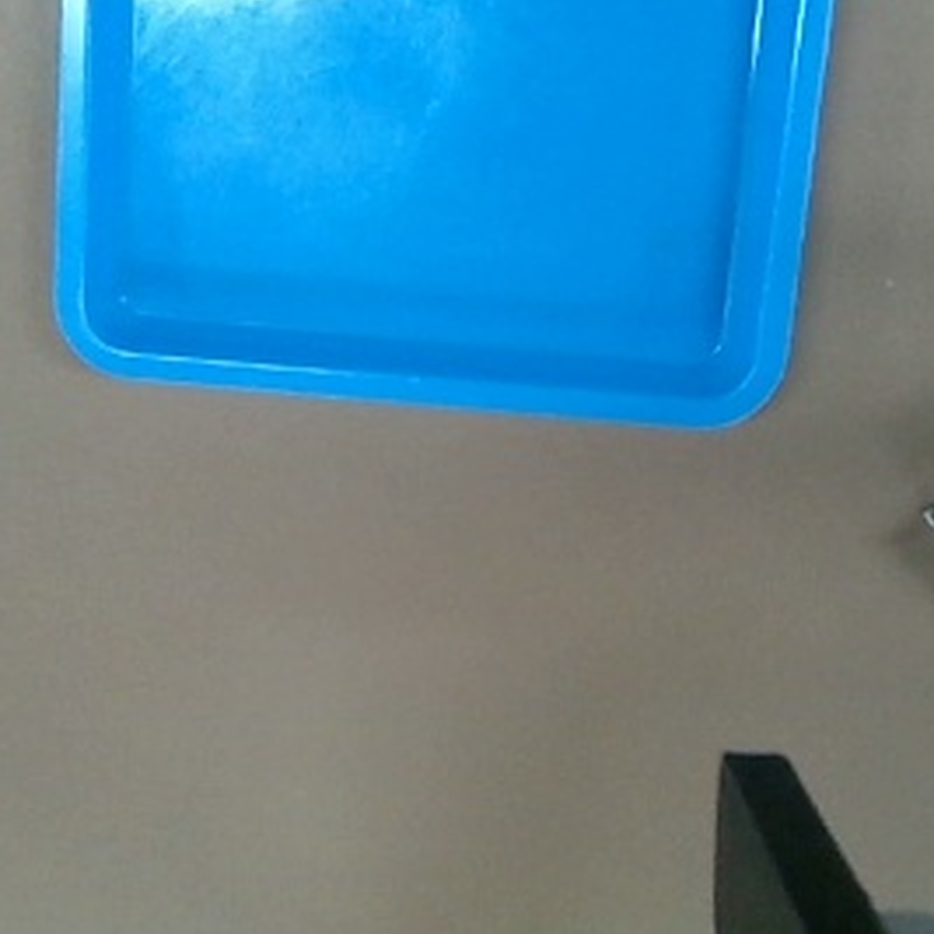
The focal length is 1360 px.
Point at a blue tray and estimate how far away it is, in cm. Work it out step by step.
Position in the image: (442, 355)
Endpoints: (60, 75), (820, 129)
Size in pixels = √((820 - 60)² + (129 - 75)²) = 762 px
True size ≈ 33.6 cm
Distance from the camera = focal length · true size / size in pixels = 1360 · 33.6 / 762 = 60.0 cm
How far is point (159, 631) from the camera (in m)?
0.681
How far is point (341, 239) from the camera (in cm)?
63.8
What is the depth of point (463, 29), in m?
0.617
